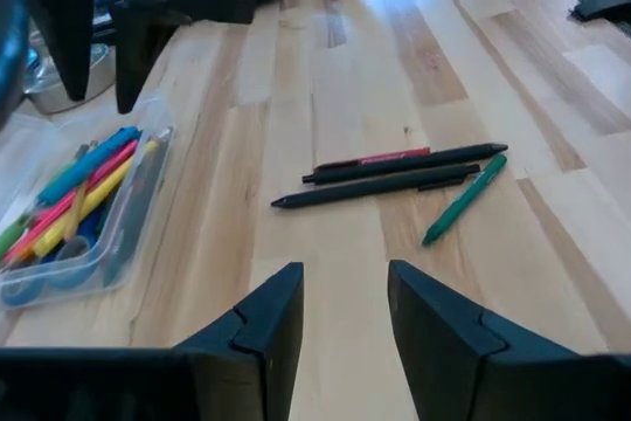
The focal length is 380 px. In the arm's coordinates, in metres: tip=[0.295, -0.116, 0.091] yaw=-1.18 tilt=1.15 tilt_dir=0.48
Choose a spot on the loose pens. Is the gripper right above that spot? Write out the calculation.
Loose pens: at (406, 176)
Where the gripper would land: (377, 399)
Offset right in the picture ≈ 0.039 m
Offset up in the picture ≈ 0.141 m
Picture right, in the arm's axes = (cos(yaw), sin(yaw)) = (cos(-1.18), sin(-1.18)) = (0.381, -0.925)
Picture up, in the arm's axes = (-sin(yaw), cos(yaw)) = (0.925, 0.381)
Move = offset right × picture right + offset up × picture up = 0.039 × (0.381, -0.925) + 0.141 × (0.925, 0.381) = (0.145, 0.018) m
New position = tip + move = (0.295, -0.116) + (0.145, 0.018) = (0.440, -0.098) m
Length of the move = √(0.145² + 0.018²) = 0.146 m
Lined up (within 0.02 m)? 0.146 ≥ 0.02, so no
